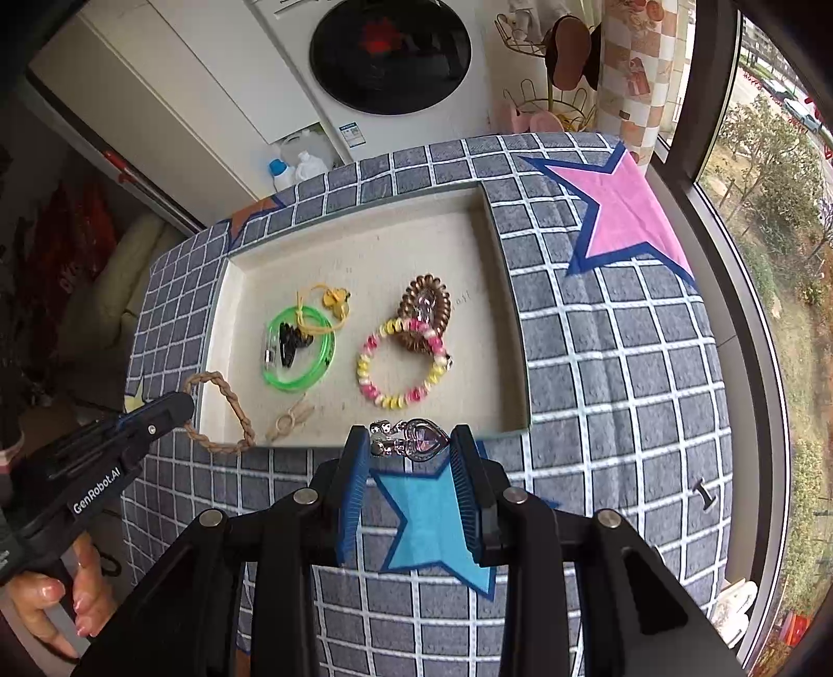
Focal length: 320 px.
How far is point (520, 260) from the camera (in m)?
0.253
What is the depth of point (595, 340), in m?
0.215
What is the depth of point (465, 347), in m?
0.242
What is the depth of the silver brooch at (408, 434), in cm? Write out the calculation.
Physical span ≈ 1.6 cm
Opposite edges: (408, 421), (410, 459)
Span in the image = sqrt((410 - 408)^2 + (459 - 421)^2) = 38 px
Distance from the camera = focal length * physical span / span in the image = 320 * 1.6 / 38 = 13.5 cm
